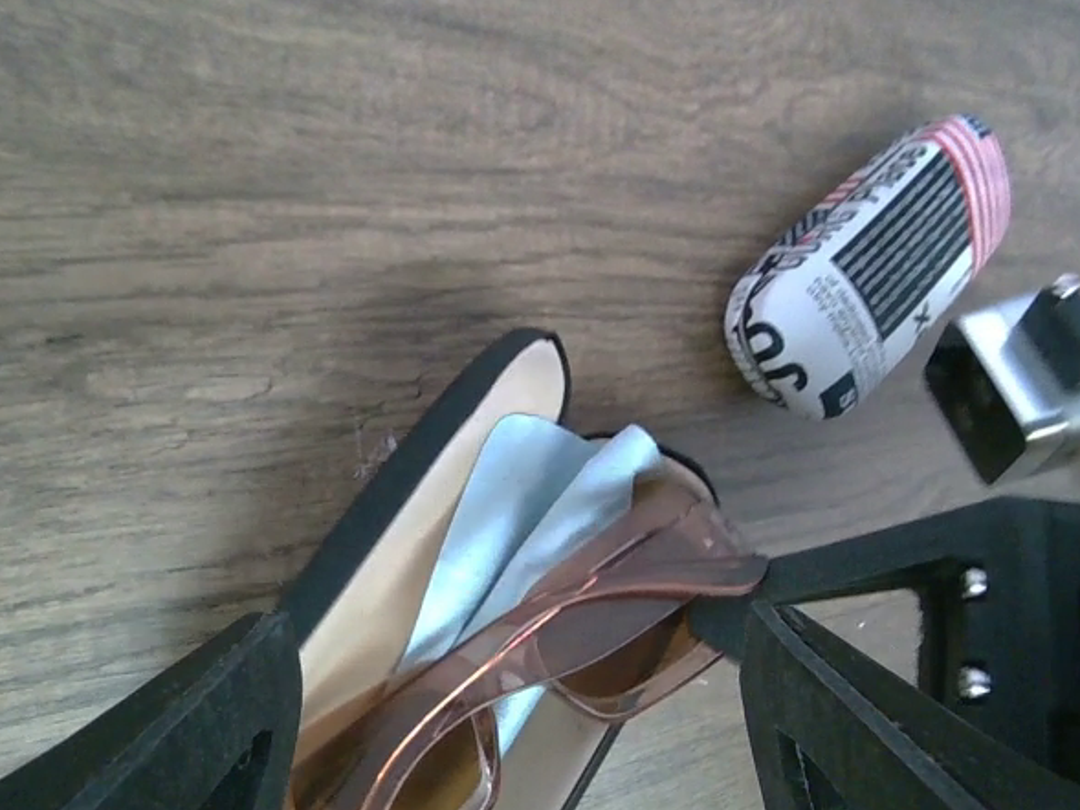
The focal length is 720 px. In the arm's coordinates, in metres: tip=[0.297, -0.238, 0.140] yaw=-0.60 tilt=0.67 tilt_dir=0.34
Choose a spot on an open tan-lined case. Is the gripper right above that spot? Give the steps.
Open tan-lined case: pixel (406, 541)
Where the gripper would land: (388, 575)
Error right in the image ≈ 0.005 m
Error up in the image ≈ 0.007 m
Image right, in the arm's axes = (cos(yaw), sin(yaw)) = (cos(-0.60), sin(-0.60)) = (0.825, -0.565)
Image up, in the arm's axes = (-sin(yaw), cos(yaw)) = (0.565, 0.825)
Move = error right × image right + error up × image up = 0.005 × (0.825, -0.565) + 0.007 × (0.565, 0.825) = (0.008, 0.003) m
Goal = tip + move = (0.297, -0.238) + (0.008, 0.003) = (0.305, -0.235) m
Length of the move = √(0.008² + 0.003²) = 0.009 m
Lined up (within 0.02 m)? 0.009 < 0.02, so yes
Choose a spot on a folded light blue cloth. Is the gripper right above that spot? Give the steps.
Folded light blue cloth: pixel (512, 504)
Where the gripper would land: (388, 575)
Error right in the image ≈ 0.034 m
Error up in the image ≈ 0.014 m
Image right, in the arm's axes = (cos(yaw), sin(yaw)) = (cos(-0.60), sin(-0.60)) = (0.825, -0.565)
Image up, in the arm's axes = (-sin(yaw), cos(yaw)) = (0.565, 0.825)
Move = error right × image right + error up × image up = 0.034 × (0.825, -0.565) + 0.014 × (0.565, 0.825) = (0.036, -0.008) m
Goal = tip + move = (0.297, -0.238) + (0.036, -0.008) = (0.333, -0.246) m
Length of the move = √(0.036² + (-0.008)²) = 0.037 m
Lined up (within 0.02 m)? 0.037 ≥ 0.02, so no
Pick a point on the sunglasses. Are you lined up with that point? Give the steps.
Sunglasses: pixel (556, 651)
Where the gripper would land: (388, 575)
Error right in the image ≈ 0.039 m
Error up in the image ≈ -0.020 m
Image right, in the arm's axes = (cos(yaw), sin(yaw)) = (cos(-0.60), sin(-0.60)) = (0.825, -0.565)
Image up, in the arm's axes = (-sin(yaw), cos(yaw)) = (0.565, 0.825)
Move = error right × image right + error up × image up = 0.039 × (0.825, -0.565) + (-0.020) × (0.565, 0.825) = (0.021, -0.039) m
Goal = tip + move = (0.297, -0.238) + (0.021, -0.039) = (0.318, -0.277) m
Length of the move = √(0.021² + (-0.039)²) = 0.044 m
Lined up (within 0.02 m)? 0.044 ≥ 0.02, so no
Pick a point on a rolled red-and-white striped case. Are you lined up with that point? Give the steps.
Rolled red-and-white striped case: pixel (868, 264)
Where the gripper would land: (388, 575)
Error right in the image ≈ 0.178 m
Error up in the image ≈ 0.093 m
Image right, in the arm's axes = (cos(yaw), sin(yaw)) = (cos(-0.60), sin(-0.60)) = (0.825, -0.565)
Image up, in the arm's axes = (-sin(yaw), cos(yaw)) = (0.565, 0.825)
Move = error right × image right + error up × image up = 0.178 × (0.825, -0.565) + 0.093 × (0.565, 0.825) = (0.199, -0.024) m
Goal = tip + move = (0.297, -0.238) + (0.199, -0.024) = (0.496, -0.262) m
Length of the move = √(0.199² + (-0.024)²) = 0.200 m
Lined up (within 0.02 m)? 0.200 ≥ 0.02, so no
